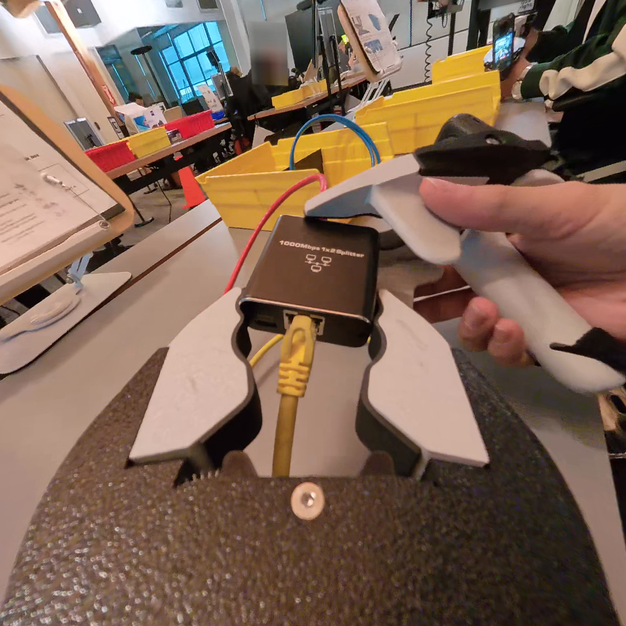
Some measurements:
the point at (84,44) depth estimate (metres) ... 4.87
the point at (319,62) distance to camera (metres) ... 3.10
less depth (the point at (236,105) vs the point at (458,208)) ... point at (458,208)
measured depth of the point at (36,8) (metres) ... 4.47
distance camera to the point at (49,247) (metres) ... 0.35
true distance the point at (319,62) to the point at (36,8) (metres) ... 5.34
3D dist the point at (49,247) to the point at (84,44) (metres) ... 7.59
